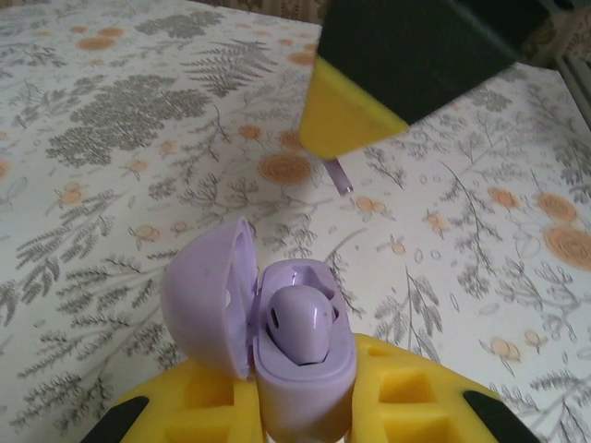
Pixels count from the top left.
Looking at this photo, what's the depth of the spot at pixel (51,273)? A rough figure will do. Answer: 0.19 m
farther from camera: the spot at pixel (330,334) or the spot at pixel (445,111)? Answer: The spot at pixel (445,111)
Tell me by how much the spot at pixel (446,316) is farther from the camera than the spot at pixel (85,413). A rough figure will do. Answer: 0.05 m
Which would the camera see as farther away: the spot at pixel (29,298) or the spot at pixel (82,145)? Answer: The spot at pixel (82,145)
